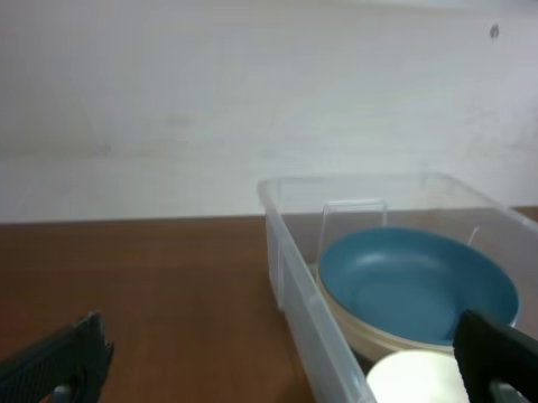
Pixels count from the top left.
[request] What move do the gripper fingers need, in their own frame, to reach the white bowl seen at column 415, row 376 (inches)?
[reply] right by 4.2 in, then down by 7.3 in, then forward by 5.2 in
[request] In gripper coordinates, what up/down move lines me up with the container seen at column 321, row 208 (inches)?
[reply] down by 5.9 in
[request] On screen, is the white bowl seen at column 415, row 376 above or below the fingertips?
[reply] below
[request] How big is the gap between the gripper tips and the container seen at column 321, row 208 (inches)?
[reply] 15.6 in
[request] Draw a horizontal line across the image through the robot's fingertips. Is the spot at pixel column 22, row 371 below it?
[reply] yes
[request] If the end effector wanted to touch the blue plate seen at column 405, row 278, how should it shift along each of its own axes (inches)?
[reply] right by 5.9 in, then down by 8.5 in, then forward by 11.8 in
